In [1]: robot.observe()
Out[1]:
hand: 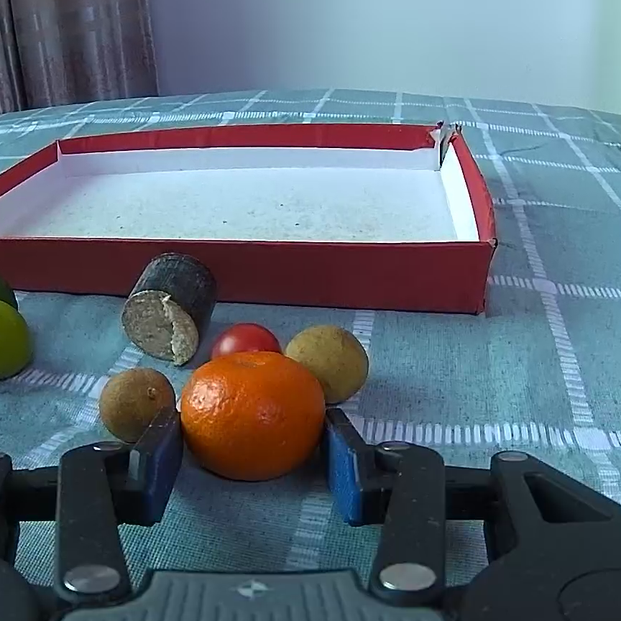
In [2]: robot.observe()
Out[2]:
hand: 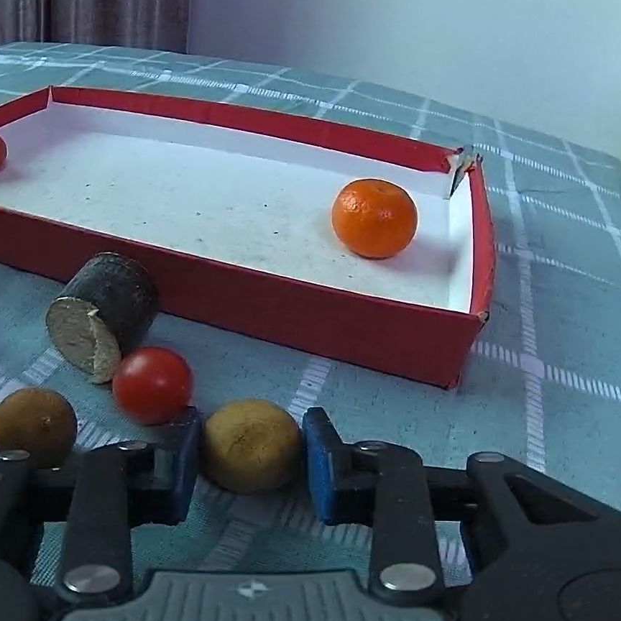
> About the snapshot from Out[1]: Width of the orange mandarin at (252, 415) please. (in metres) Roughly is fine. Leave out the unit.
0.04
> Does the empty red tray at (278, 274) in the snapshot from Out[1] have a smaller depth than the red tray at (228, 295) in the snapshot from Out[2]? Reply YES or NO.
NO.
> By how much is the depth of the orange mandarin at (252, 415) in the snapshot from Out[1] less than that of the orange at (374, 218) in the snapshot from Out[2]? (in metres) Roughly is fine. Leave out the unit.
0.13
